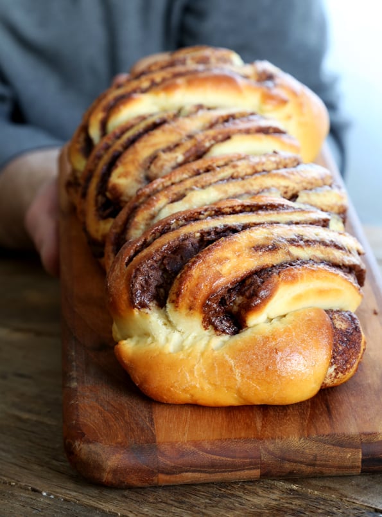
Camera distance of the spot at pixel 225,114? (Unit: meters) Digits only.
0.656
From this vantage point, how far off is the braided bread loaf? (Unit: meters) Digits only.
0.548
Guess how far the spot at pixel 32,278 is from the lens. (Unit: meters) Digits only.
0.822
